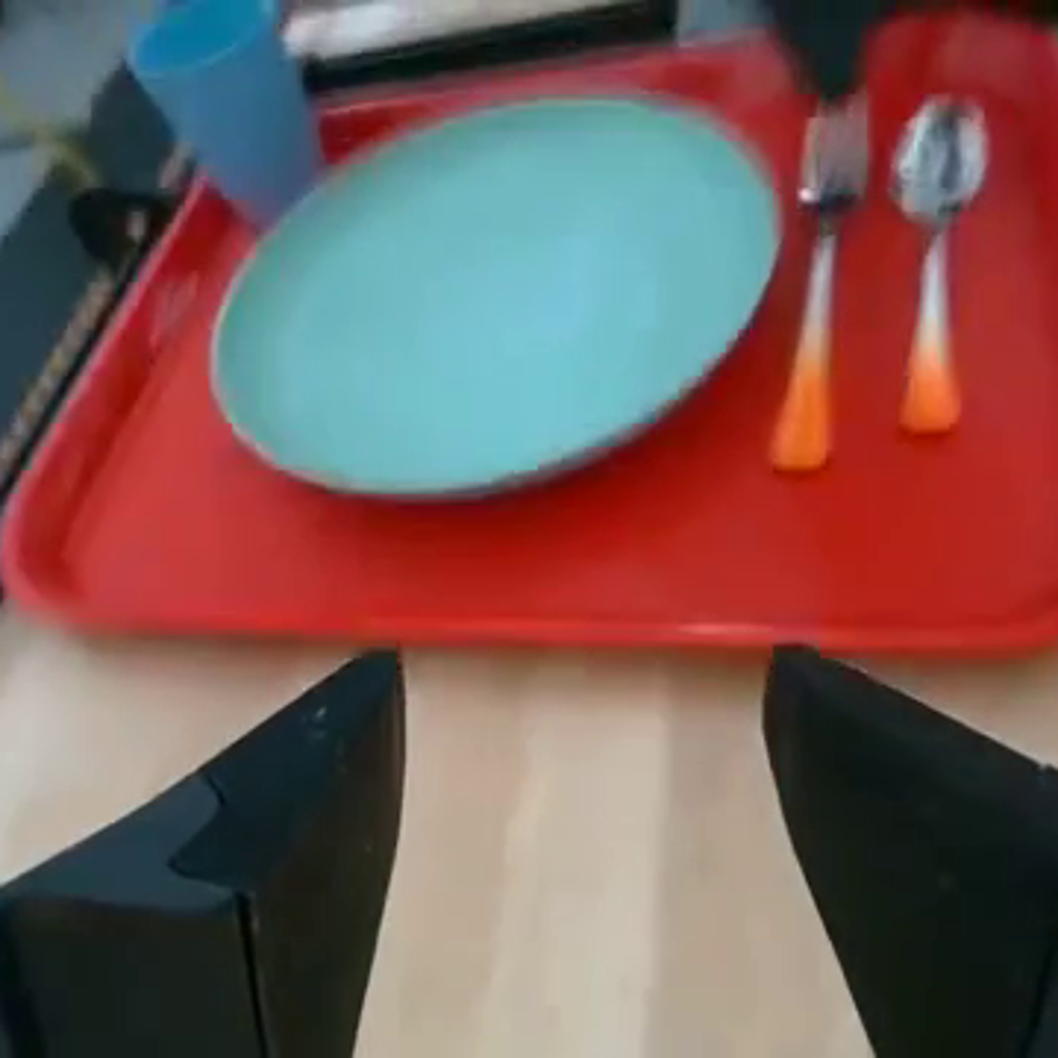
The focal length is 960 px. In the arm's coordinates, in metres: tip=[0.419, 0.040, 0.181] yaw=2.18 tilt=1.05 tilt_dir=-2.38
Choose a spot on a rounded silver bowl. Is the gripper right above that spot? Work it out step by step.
Rounded silver bowl: pixel (933, 251)
Going straight down, the gripper lands at: (718, 1040)
Gap right in the image ≈ 0.128 m
Gap up in the image ≈ 0.280 m
Image right, in the arm's axes = (cos(yaw), sin(yaw)) = (cos(2.18), sin(2.18)) = (-0.572, 0.820)
Image up, in the arm's axes = (-sin(yaw), cos(yaw)) = (-0.820, -0.572)
Move = gap right * image right + gap up * image up = 0.128 * (-0.572, 0.820) + 0.280 * (-0.820, -0.572) = (-0.303, -0.055) m
Target = tip + move = (0.419, 0.040) + (-0.303, -0.055) = (0.116, -0.015) m
Length of the move = sqrt((-0.303)^2 + (-0.055)^2) = 0.308 m
Lined up (within 0.02 m)? 0.308 >= 0.02, so no
